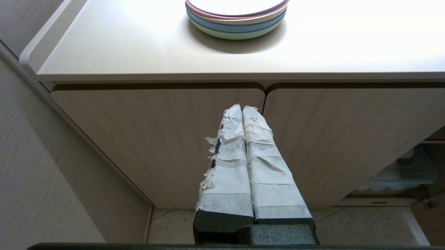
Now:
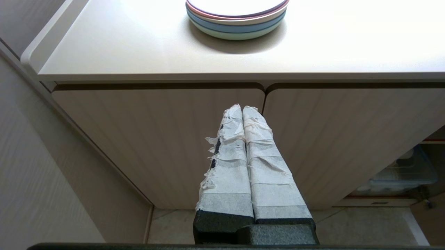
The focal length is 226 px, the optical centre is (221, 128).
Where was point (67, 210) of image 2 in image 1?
[67, 211]
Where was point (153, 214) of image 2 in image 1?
[153, 214]
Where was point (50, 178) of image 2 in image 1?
[49, 178]
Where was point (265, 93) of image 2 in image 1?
[265, 93]
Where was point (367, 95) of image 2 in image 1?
[368, 95]
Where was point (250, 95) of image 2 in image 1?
[251, 95]
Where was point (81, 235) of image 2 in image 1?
[81, 235]
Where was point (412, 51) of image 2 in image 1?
[413, 51]
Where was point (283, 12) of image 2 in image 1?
[283, 11]
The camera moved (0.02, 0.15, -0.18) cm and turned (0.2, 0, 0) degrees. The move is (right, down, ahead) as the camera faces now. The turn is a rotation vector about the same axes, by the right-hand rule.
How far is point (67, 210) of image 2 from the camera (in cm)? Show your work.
In image 1: (67, 211)
Lens distortion: small
Corrected for the turn = (67, 211) rotated by (-0.2, 0, 0) degrees = (67, 212)
Disparity in y = 212 - 210 = 2 px, too small to triangulate
Estimated depth: about 56.2 cm
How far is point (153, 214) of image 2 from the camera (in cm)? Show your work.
In image 1: (153, 214)
Lens distortion: small
Corrected for the turn = (153, 214) rotated by (-0.2, 0, 0) degrees = (153, 215)
Disparity in y = 215 - 214 = 1 px, too small to triangulate
Estimated depth: about 114.2 cm
